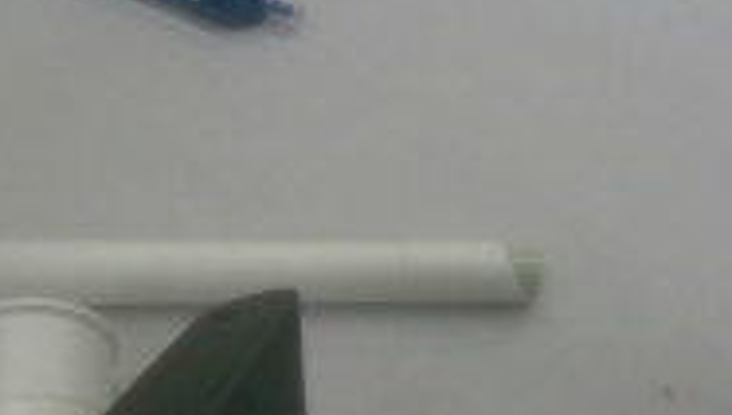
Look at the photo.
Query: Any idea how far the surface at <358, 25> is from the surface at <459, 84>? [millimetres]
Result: 37 mm
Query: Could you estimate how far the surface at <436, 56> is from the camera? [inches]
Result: 9.4 in
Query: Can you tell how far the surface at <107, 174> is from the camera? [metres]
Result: 0.205 m
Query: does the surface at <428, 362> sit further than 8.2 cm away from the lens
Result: yep
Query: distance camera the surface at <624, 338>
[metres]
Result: 0.170 m
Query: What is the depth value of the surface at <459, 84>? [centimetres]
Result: 23.0 cm
